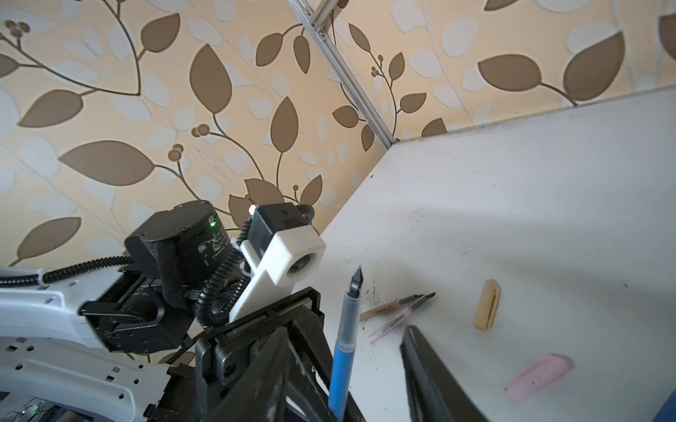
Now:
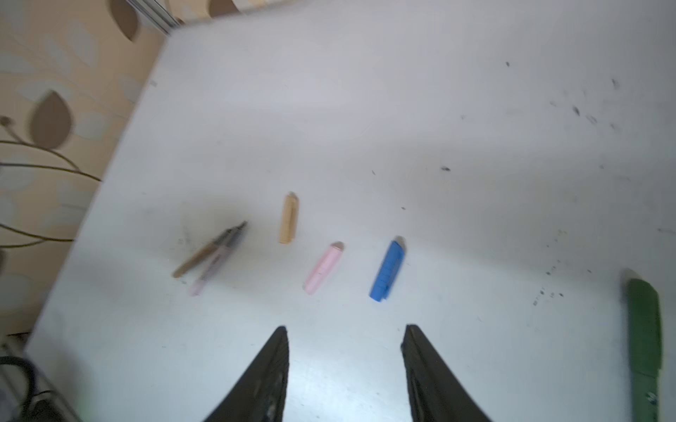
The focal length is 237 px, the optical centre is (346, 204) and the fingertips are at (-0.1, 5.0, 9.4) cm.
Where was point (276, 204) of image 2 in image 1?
[471, 286]
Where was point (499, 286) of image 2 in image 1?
out of view
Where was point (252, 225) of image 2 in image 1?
[439, 299]
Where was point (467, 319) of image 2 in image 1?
out of view
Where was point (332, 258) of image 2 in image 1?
[553, 371]
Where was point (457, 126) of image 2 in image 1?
out of view
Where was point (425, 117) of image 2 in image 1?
out of view
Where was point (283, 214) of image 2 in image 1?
[481, 298]
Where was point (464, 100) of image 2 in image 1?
out of view
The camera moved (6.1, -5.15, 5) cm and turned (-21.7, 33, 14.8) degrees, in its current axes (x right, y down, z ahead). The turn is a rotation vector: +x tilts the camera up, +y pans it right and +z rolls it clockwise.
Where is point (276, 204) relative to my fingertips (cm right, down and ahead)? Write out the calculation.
In image 1: (471, 286)
Lens distortion: small
With the camera's turn undone = (471, 286) rotated by (21.7, -33, -14.8) degrees = (326, 175)
Shift in x = 326 - 276 = 50 px
Pixels from centre = 326 - 346 = -20 px
Depth = (focal length * move right - pixels from centre * move ahead) / shift = (237 * 6.1 - (-20) * 5) / 50 = (1445.7 - (-100)) / 50 = 1545.7 / 50 = 30.9 cm
Right of the camera = (x - centre x) * depth / focal length = (276 - 346) * 30.9 / 237 = -9.1 cm
Down from the camera = (y - centre y) * depth / focal length = (204 - 204) * 30.9 / 237 = 0.0 cm
From the fingertips = (right, down, depth) - fingertips = (-9.1, 0.0, 30.9) - (-0.1, 5.0, 9.4) = (-9.0, -5.0, 21.5) cm
Between the fingers? no
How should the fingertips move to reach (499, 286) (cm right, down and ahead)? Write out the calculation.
In image 1: out of view, so can't triangulate
Depth ~ 20.7 cm
Right of the camera ~ 13.4 cm
Down from the camera ~ 6.7 cm
From the fingertips = (right, down, depth) - fingertips = (13.4, 6.7, 20.7) - (-0.1, 5.0, 9.4) = (13.5, 1.7, 11.3) cm
Between the fingers? no
